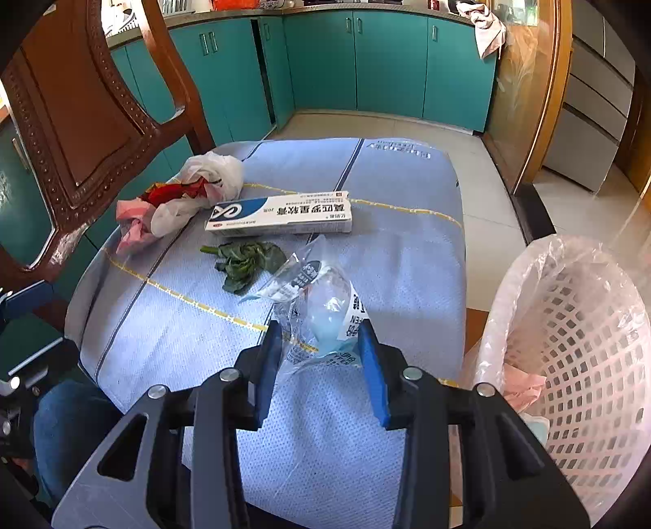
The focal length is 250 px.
* **direct distance the spot at 312,442–the spot at 351,103 (millimeters):** 1680
* **distance between the spot at 147,141 and the spot at 312,279 (millimeters):** 328
* **depth reading for the spot at 147,141 (millimeters):** 260
* **the spot at 524,307 z distance from camera (millimeters):** 147
* **farther item, the spot at 361,63 vs the spot at 312,442:** spot at 361,63
* **greater camera distance (the spot at 351,103, the spot at 312,279):** spot at 351,103
